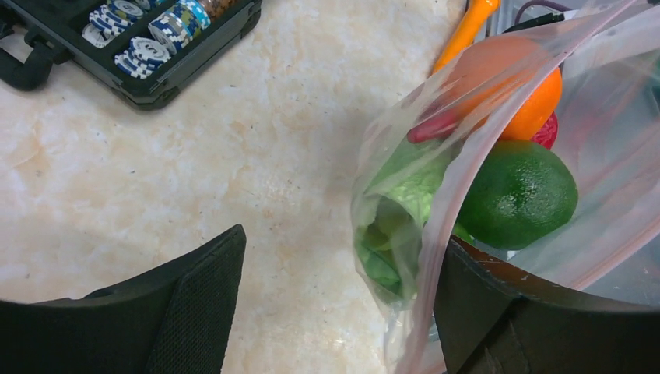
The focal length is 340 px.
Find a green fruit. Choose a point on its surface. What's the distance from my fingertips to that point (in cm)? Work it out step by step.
Where the fingertips would meet: pixel (335, 231), depth ~ 14.9 cm
Green fruit: pixel (521, 199), depth ~ 18.9 cm
Forward = object depth - fingertip depth = 18.9 - 14.9 = 4.0 cm
Right of the fingertips ~ 10.5 cm
Down from the fingertips ~ -1.3 cm
Straight-line distance = sqrt(forward**2 + right**2 + down**2) = sqrt(4.0**2 + 10.5**2 + (-1.3)**2) = 11.3 cm
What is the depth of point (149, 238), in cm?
34.8
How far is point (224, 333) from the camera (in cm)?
11.9
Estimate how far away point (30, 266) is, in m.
0.31
